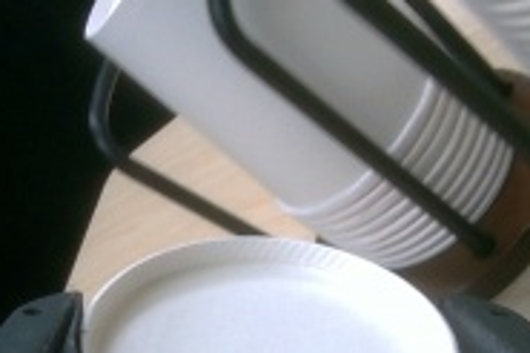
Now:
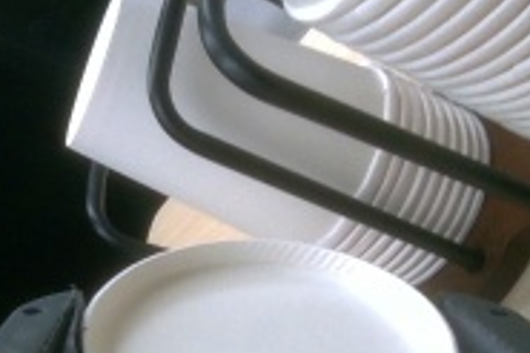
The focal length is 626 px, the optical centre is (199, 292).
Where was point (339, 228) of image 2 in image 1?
[362, 182]
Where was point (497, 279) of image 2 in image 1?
[502, 267]
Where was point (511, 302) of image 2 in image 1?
[513, 294]
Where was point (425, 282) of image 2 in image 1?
[431, 260]
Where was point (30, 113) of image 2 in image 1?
out of view
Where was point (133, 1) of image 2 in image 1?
out of view
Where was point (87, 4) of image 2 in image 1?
out of view
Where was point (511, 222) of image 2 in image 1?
out of view
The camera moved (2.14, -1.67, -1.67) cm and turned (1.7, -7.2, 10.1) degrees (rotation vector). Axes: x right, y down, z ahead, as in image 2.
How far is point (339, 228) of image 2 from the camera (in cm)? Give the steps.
Match in image 1: (362, 182)
Lens distortion: small
With the camera's turn undone = (362, 182) rotated by (-1.7, 7.2, -10.1) degrees = (426, 162)
Parallax in x = 426 - 339 = 87 px
Pixels from centre = 426 - 199 = 227 px
Depth = (focal length · move right - pixels from centre · move ahead) / parallax = (626 · 2.14 - 227 · (-1.67)) / 87 = (1339.64 - (-379.09)) / 87 = 1718.73 / 87 = 19.8 cm
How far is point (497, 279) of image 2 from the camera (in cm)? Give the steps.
Match in image 1: (502, 267)
Lens distortion: small
With the camera's turn undone = (502, 267) rotated by (-1.7, 7.2, -10.1) degrees = (596, 221)
Parallax in x = 596 - 497 = 99 px
Pixels from centre = 596 - 199 = 397 px
Depth = (focal length · move right - pixels from centre · move ahead) / parallax = (626 · 2.14 - 397 · (-1.67)) / 99 = (1339.64 - (-662.99)) / 99 = 2002.63 / 99 = 20.2 cm
